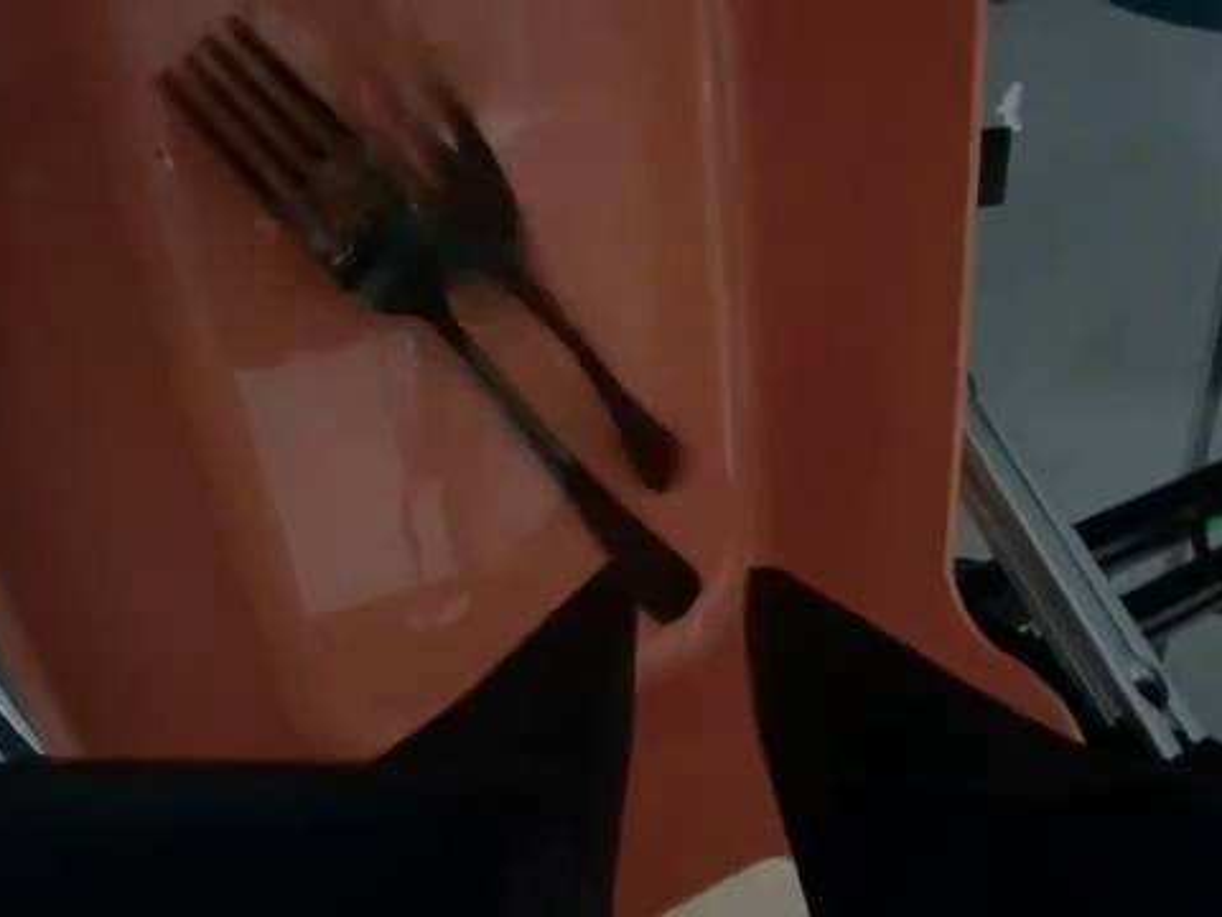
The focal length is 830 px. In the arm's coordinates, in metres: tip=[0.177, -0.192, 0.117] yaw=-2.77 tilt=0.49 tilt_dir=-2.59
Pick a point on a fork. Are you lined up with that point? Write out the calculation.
Fork: at (306, 164)
Spot straight below the gripper: (438, 426)
Offset right in the image ≈ -0.028 m
Offset up in the image ≈ 0.066 m
Image right, in the arm's axes = (cos(yaw), sin(yaw)) = (cos(-2.77), sin(-2.77)) = (-0.932, -0.363)
Image up, in the arm's axes = (-sin(yaw), cos(yaw)) = (0.363, -0.932)
Move = offset right × image right + offset up × image up = -0.028 × (-0.932, -0.363) + 0.066 × (0.363, -0.932) = (0.050, -0.051) m
New position = tip + move = (0.177, -0.192) + (0.050, -0.051) = (0.227, -0.243) m
Length of the move = √(0.050² + (-0.051)²) = 0.071 m
Lined up (within 0.02 m)? 0.071 ≥ 0.02, so no
